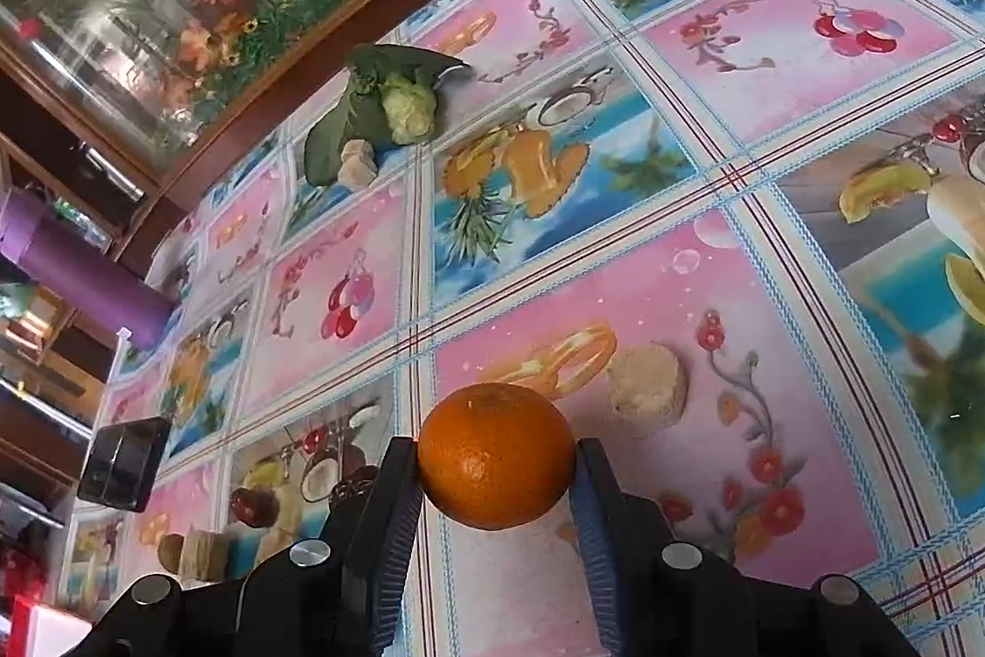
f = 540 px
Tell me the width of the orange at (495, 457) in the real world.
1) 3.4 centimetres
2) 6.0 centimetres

1)

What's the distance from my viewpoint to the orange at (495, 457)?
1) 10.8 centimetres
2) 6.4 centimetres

1)

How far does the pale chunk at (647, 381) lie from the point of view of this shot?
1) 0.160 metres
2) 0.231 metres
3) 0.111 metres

1)

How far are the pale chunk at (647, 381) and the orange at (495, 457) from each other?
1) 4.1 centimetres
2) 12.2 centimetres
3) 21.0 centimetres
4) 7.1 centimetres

4)

